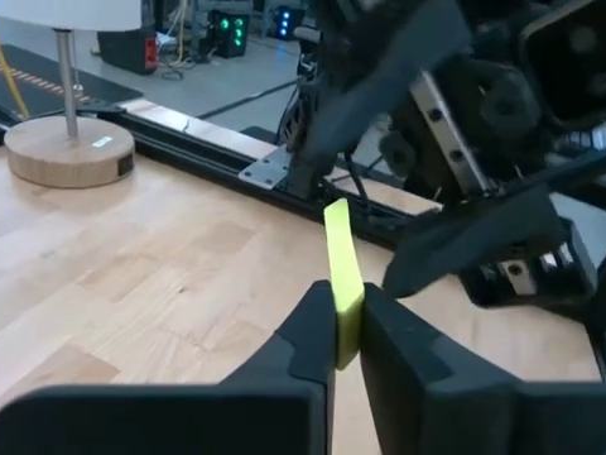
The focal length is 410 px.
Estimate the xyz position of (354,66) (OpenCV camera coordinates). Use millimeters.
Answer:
(20, -64, 162)

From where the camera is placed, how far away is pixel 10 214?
409mm

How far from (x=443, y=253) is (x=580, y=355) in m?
0.37

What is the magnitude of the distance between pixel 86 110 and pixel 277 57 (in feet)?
16.49

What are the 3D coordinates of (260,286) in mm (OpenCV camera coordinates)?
(-41, 56, 393)

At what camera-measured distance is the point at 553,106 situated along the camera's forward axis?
16.2 centimetres

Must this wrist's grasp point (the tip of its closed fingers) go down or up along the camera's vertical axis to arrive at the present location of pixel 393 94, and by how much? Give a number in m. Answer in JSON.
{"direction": "up", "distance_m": 0.063}

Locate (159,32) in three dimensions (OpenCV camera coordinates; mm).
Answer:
(-1386, -1886, 3967)

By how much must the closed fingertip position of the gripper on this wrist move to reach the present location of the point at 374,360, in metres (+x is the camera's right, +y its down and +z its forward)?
(0.003, 0.008, -0.024)

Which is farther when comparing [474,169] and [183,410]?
[474,169]

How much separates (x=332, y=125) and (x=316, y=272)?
315 millimetres

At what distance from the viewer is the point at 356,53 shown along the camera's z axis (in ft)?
0.53

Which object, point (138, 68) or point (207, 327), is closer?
point (207, 327)

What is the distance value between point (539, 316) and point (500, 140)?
34.7 cm

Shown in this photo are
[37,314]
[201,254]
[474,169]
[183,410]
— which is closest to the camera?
[183,410]

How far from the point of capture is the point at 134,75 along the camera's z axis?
3592 millimetres

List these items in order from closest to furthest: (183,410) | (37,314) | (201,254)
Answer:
(183,410) < (37,314) < (201,254)

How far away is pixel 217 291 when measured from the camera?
37.7 cm

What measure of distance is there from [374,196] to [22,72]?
358.2cm

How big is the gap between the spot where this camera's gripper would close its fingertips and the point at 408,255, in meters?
0.04

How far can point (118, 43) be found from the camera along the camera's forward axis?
11.693ft

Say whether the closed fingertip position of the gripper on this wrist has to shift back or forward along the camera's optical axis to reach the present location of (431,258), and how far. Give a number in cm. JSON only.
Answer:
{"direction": "forward", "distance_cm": 2.7}

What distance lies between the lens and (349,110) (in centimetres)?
12.6

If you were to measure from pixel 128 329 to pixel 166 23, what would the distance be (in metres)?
4.48

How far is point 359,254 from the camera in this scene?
47.1 centimetres

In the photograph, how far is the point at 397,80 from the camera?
0.440 ft
